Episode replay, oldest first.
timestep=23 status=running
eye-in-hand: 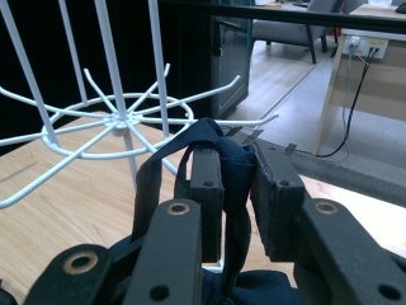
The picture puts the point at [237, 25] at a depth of 1.623 m.
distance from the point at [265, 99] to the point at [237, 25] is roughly 0.750 m
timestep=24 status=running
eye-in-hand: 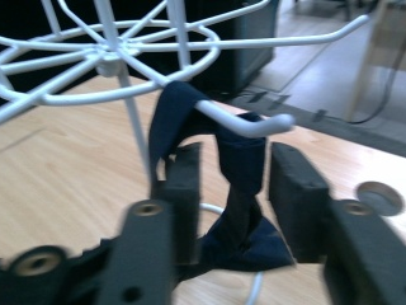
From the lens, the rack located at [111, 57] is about 0.122 m away.
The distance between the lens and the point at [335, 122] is 1.462 m.
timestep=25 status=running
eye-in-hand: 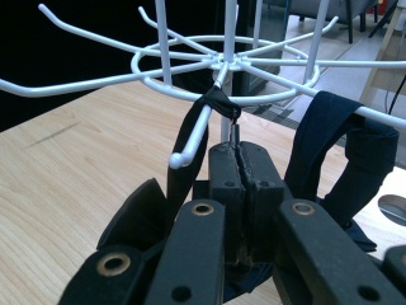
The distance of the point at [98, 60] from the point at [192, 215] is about 1.171 m.
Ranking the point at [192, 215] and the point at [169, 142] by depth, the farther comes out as the point at [169, 142].
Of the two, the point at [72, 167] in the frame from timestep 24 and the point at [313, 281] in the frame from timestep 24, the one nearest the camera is the point at [313, 281] in the frame from timestep 24.
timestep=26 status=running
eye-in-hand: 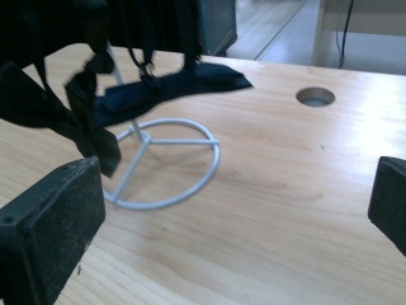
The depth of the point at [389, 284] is 0.183 m.
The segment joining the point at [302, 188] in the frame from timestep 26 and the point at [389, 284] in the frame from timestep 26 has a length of 0.096 m.
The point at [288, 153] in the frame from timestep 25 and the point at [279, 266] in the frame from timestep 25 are 0.346 m apart.
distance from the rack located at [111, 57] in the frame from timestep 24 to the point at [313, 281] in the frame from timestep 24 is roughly 0.236 m
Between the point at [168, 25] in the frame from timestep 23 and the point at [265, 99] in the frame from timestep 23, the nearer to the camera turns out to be the point at [168, 25] in the frame from timestep 23.
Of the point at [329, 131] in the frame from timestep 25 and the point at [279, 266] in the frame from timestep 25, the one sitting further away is the point at [329, 131] in the frame from timestep 25.
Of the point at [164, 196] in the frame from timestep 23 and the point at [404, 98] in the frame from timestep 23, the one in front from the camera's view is the point at [164, 196] in the frame from timestep 23.
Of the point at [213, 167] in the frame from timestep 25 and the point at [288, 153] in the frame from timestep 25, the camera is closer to the point at [213, 167] in the frame from timestep 25.
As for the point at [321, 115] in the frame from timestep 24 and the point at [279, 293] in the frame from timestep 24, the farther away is the point at [321, 115] in the frame from timestep 24.
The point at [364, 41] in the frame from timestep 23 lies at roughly 1.141 m from the camera.
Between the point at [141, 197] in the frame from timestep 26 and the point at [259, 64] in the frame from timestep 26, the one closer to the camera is the point at [141, 197] in the frame from timestep 26.
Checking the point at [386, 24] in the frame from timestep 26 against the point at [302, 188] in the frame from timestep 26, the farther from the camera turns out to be the point at [386, 24] in the frame from timestep 26.
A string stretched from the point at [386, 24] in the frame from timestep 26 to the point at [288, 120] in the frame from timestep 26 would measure 1.232 m.
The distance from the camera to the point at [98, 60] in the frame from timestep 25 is 1.099 m.
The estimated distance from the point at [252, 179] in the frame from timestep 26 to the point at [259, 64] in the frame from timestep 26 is 0.251 m.
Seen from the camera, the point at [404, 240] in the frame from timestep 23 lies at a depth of 0.341 m.
